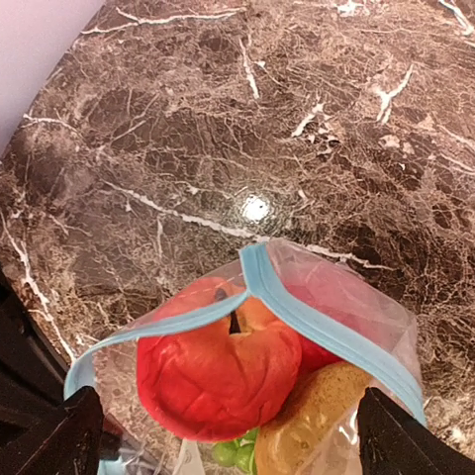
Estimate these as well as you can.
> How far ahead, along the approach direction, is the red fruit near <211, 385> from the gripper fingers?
0.020 m
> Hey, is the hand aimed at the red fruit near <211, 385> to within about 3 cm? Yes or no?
yes
